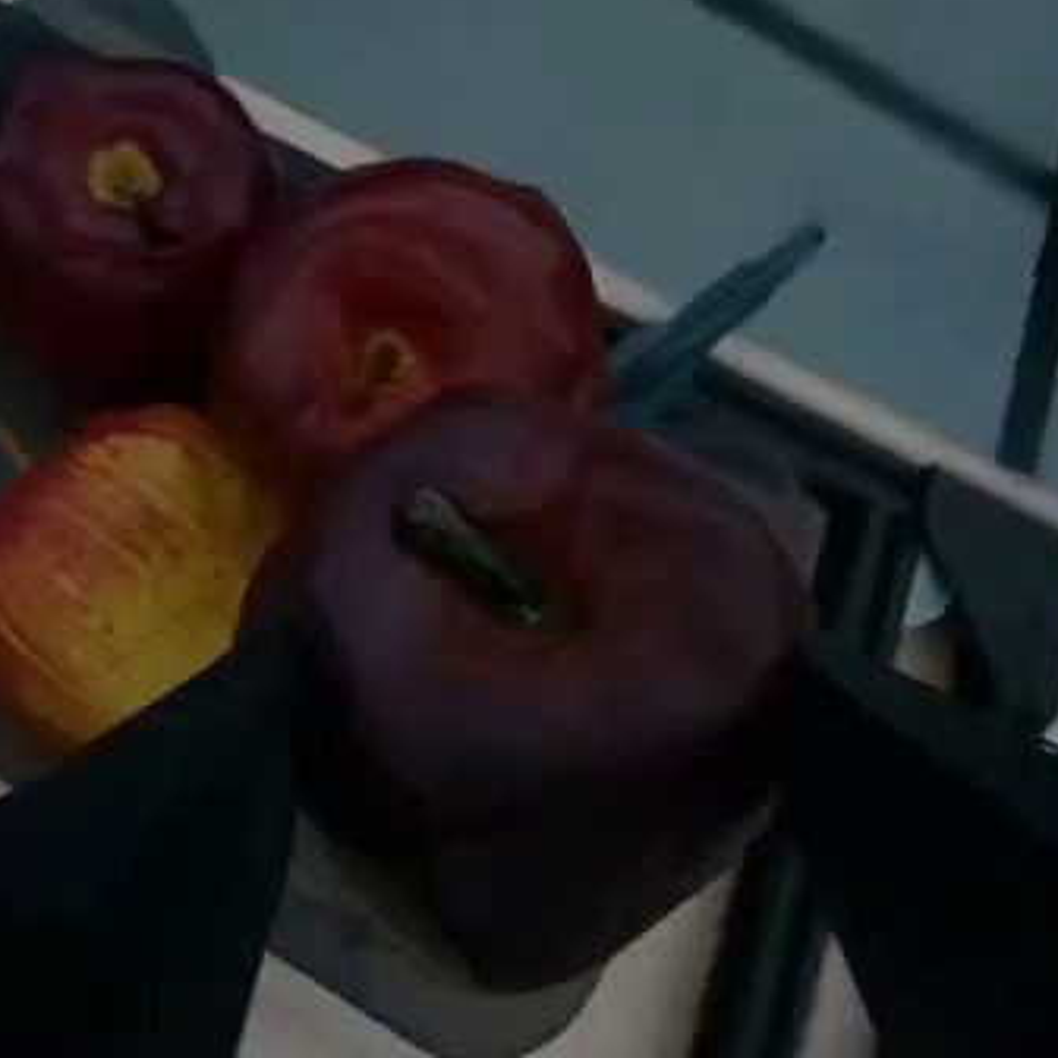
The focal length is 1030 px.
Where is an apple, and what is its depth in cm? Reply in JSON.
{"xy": [108, 190], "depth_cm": 19.5}
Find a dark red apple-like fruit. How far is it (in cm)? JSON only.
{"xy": [536, 587], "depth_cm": 10.6}
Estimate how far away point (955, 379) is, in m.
1.409
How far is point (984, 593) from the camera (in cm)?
30.6
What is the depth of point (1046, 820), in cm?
6.6
